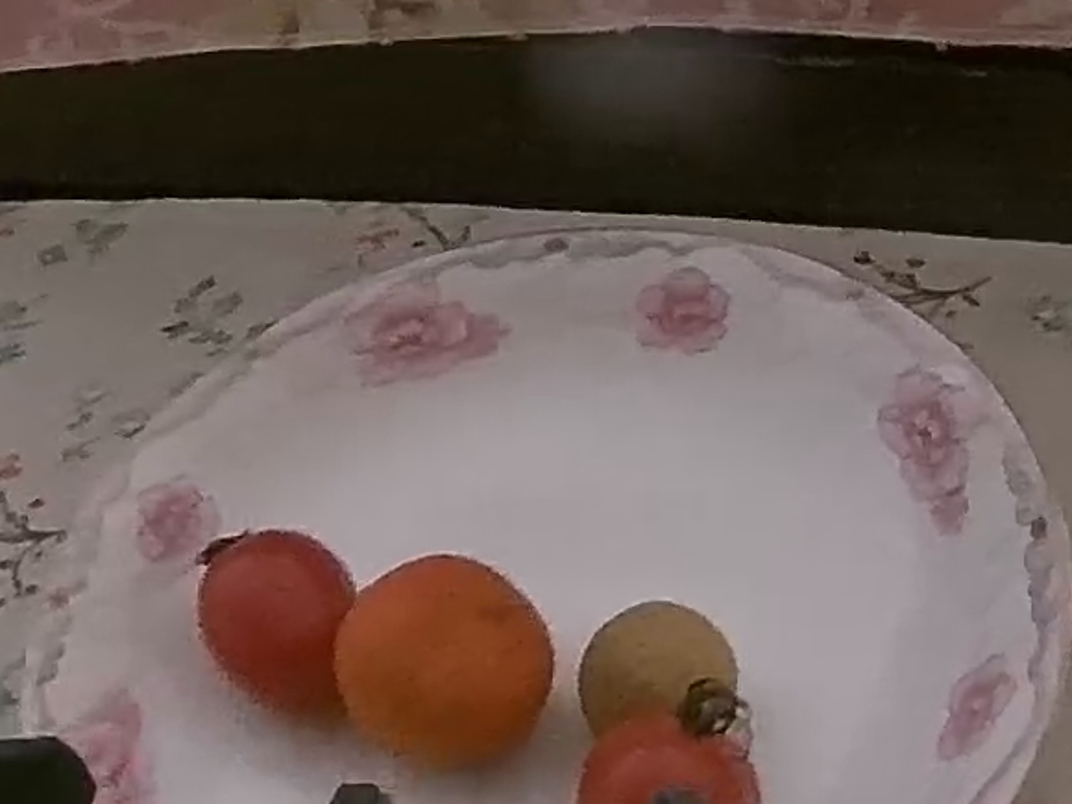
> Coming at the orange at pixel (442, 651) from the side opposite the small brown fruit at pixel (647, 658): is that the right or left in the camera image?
Left.
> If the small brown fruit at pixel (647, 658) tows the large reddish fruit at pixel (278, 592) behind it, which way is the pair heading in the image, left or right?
Right.
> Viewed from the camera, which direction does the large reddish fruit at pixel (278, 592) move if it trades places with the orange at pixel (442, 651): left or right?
Right.
